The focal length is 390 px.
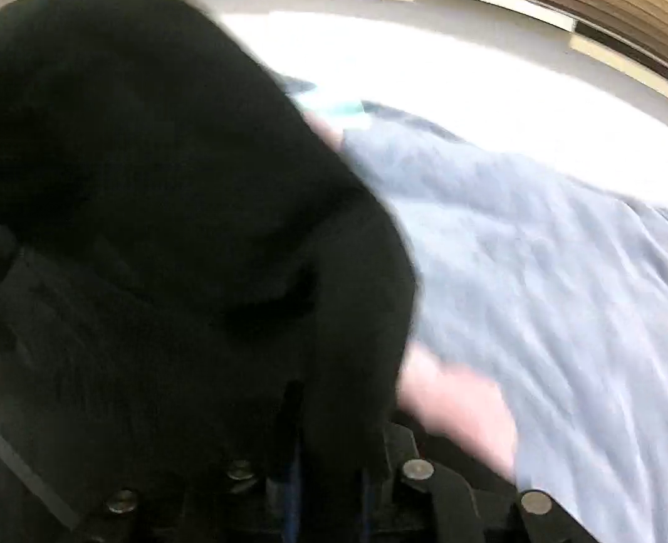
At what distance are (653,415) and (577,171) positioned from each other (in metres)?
0.477

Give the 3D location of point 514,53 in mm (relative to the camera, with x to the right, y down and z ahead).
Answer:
(304, -378, 529)

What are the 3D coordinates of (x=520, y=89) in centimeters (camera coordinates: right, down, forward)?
(32.8, -33.0, 57.2)

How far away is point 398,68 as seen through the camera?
2.078ft

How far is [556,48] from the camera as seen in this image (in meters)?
0.490

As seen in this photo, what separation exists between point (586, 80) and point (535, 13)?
15.1 cm

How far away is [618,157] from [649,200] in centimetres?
12.1

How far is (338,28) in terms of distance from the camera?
1.999 ft

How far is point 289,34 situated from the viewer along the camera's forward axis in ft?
2.119

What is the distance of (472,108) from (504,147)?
0.323ft

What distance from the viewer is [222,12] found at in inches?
24.86

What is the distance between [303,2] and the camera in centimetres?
58.0

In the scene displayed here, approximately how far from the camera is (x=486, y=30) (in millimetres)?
522

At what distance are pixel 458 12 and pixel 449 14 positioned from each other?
1.5cm

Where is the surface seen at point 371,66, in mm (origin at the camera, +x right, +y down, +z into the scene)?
(71, -385, 648)

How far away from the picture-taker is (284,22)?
2.058 feet

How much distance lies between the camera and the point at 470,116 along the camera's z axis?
0.647m

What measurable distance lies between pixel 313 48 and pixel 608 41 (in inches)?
21.07
